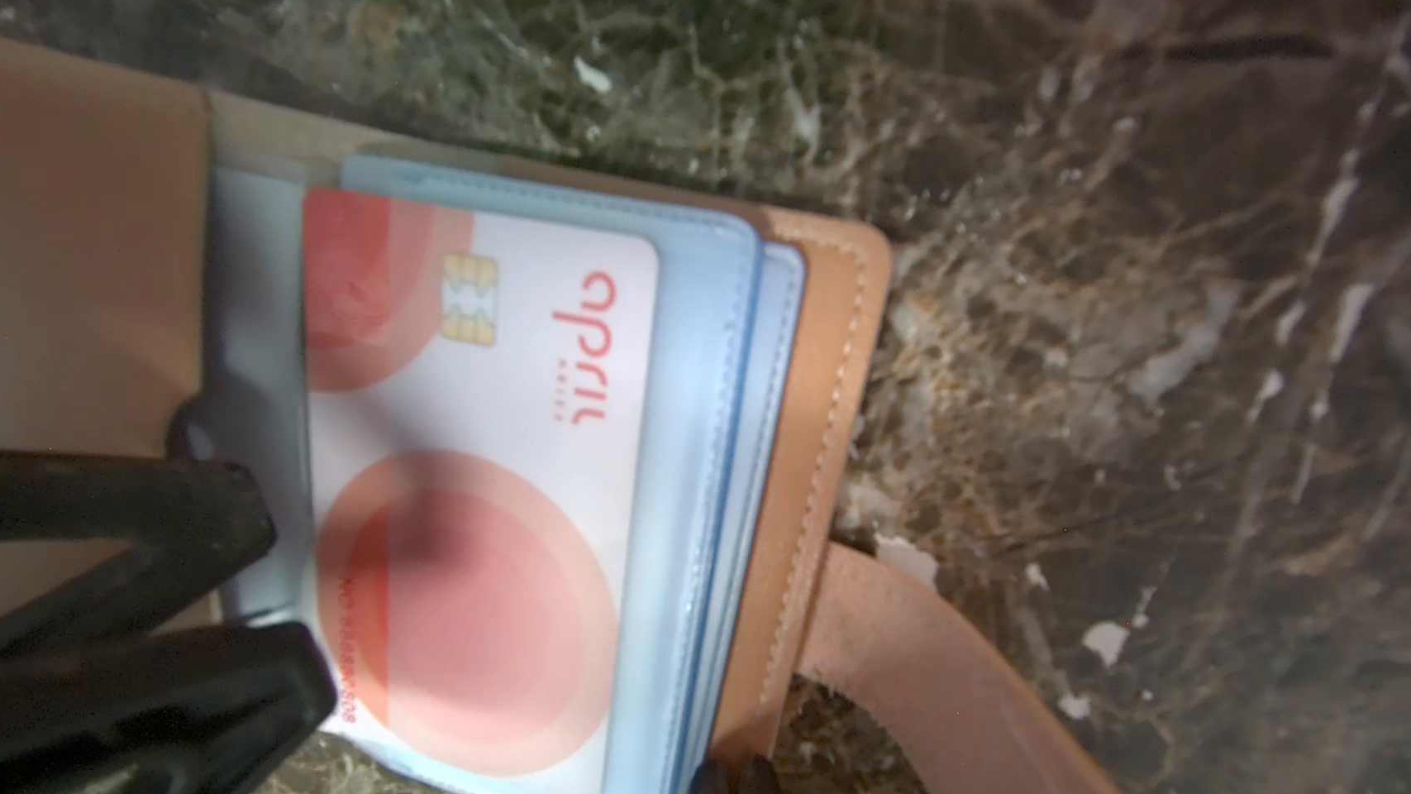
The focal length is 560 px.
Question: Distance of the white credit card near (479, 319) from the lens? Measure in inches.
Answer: 2.9 in

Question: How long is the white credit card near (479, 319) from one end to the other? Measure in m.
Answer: 0.081 m

